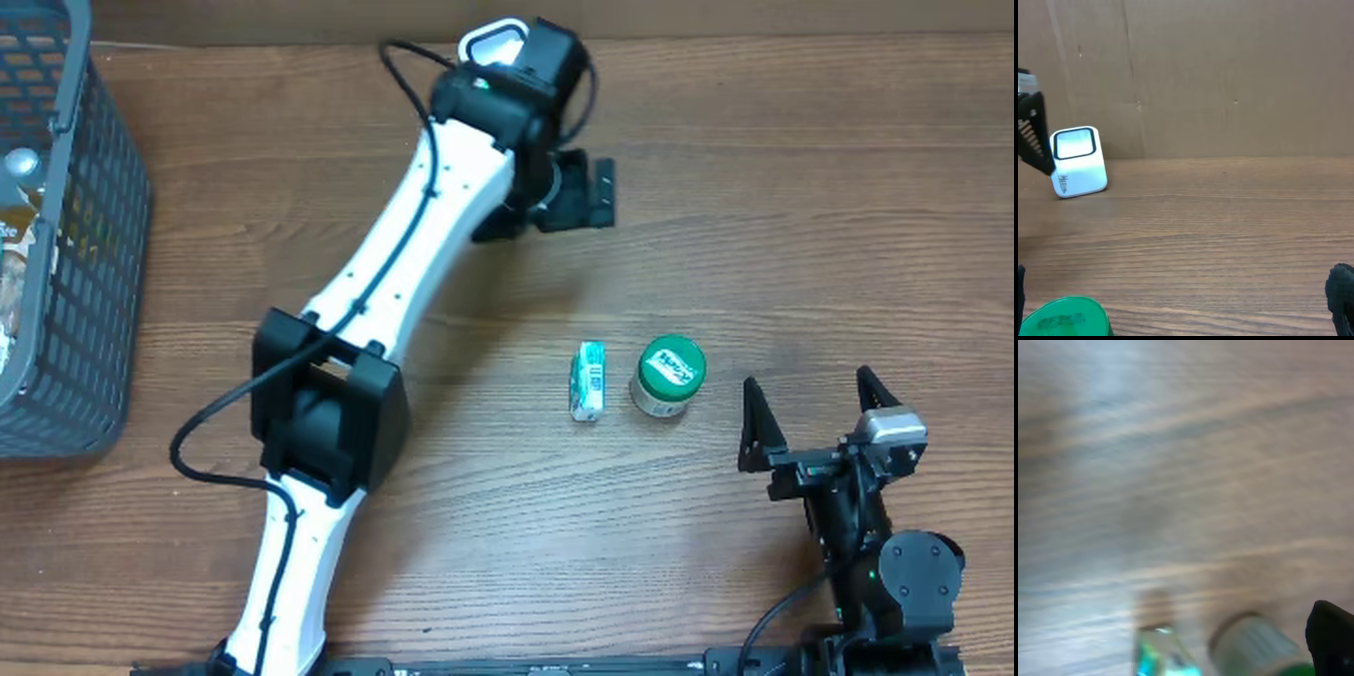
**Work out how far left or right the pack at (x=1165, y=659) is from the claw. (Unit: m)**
0.010 right

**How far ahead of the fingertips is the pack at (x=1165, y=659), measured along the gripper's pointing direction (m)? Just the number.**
0.073

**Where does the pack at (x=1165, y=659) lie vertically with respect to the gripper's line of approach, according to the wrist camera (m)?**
0.116 down

